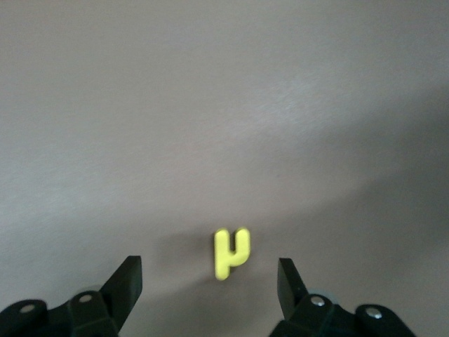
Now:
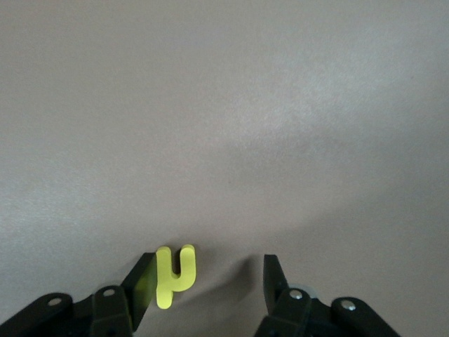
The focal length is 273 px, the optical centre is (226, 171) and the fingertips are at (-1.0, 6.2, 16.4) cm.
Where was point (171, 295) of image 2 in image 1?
[228, 269]
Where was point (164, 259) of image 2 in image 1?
[222, 239]
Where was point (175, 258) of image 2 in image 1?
[231, 238]
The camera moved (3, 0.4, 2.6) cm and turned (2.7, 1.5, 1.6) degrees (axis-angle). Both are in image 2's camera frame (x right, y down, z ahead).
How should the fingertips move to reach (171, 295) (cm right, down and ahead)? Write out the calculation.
In image 1: (228, 269)
Lens distortion: small
Without the rotation = (228, 269) rotated by (-2.7, -1.5, -1.6) degrees = (224, 284)
Disparity in x = 224 − 171 = 53 px
Pixels from centre = 224 − 226 = -2 px
Depth = (focal length × move right − pixels from centre × move ahead) ÷ disparity = (273 × 3 − (-2) × 2.6) ÷ 53 = (819 − (-5.2)) ÷ 53 = 824.2 ÷ 53 = 15.6 cm
Right of the camera = (x − centre x) × depth ÷ focal length = (171 − 226) × 15.6 ÷ 273 = -3.1 cm
Down from the camera = (y − centre y) × depth ÷ focal length = (295 − 171) × 15.6 ÷ 273 = 7.1 cm
Offset = (right, down, depth) − fingertips = (-3.1, 7.1, 15.6) − (-1.0, 6.2, 16.4) = (-2.1, 0.9, -0.8) cm
Between the fingers? maybe
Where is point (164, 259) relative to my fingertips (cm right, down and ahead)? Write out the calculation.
In image 1: (222, 239)
Lens distortion: small
Without the rotation = (222, 239) rotated by (-2.7, -1.5, -1.6) degrees = (217, 253)
Disparity in x = 217 − 164 = 53 px
Pixels from centre = 217 − 226 = -9 px
Depth = (focal length × move right − pixels from centre × move ahead) ÷ disparity = (273 × 3 − (-9) × 2.6) ÷ 53 = (819 − (-23.4)) ÷ 53 = 842.4 ÷ 53 = 15.9 cm
Right of the camera = (x − centre x) × depth ÷ focal length = (164 − 226) × 15.9 ÷ 273 = -3.6 cm
Down from the camera = (y − centre y) × depth ÷ focal length = (259 − 171) × 15.9 ÷ 273 = 5.1 cm
Offset = (right, down, depth) − fingertips = (-3.6, 5.1, 15.9) − (-1.0, 6.2, 16.4) = (-2.6, -1.1, -0.5) cm
Between the fingers? maybe
